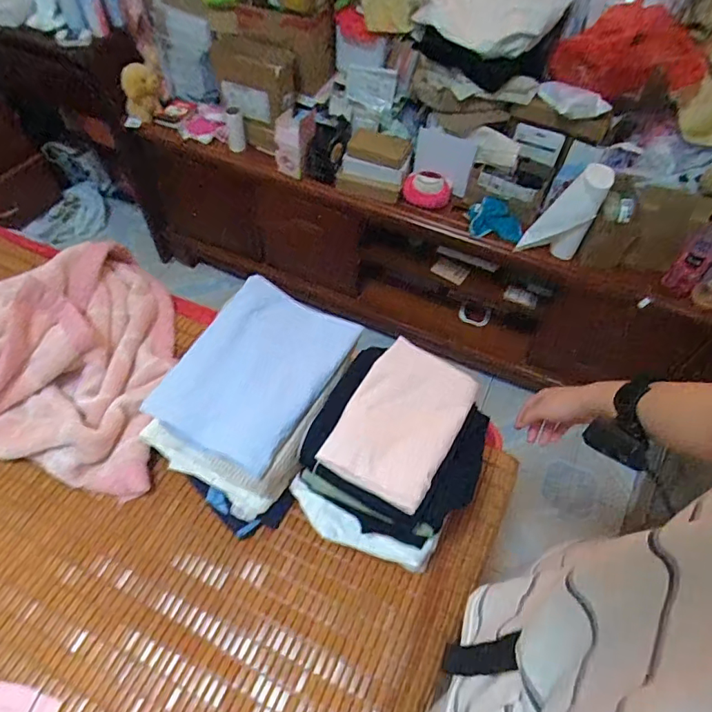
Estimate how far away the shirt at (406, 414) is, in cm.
73.7
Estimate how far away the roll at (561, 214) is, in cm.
106.6
